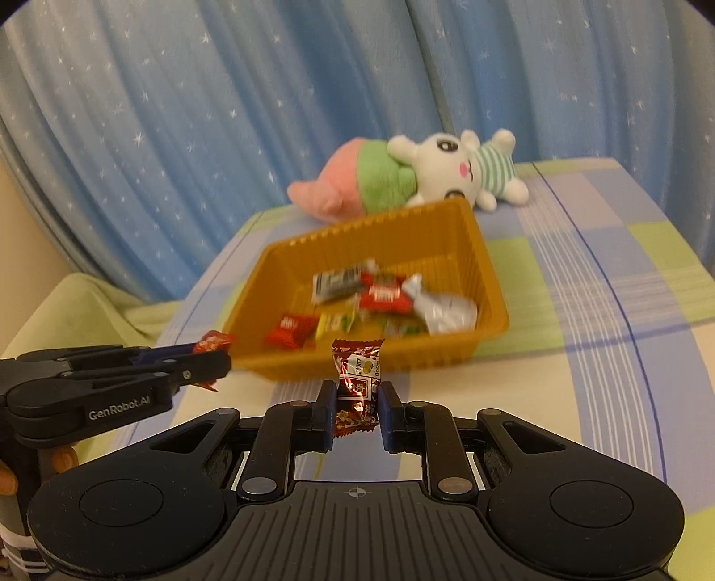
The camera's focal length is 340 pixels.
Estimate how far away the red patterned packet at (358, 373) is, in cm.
15.1
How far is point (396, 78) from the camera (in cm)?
47.7
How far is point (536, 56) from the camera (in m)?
0.406
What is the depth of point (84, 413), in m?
0.097
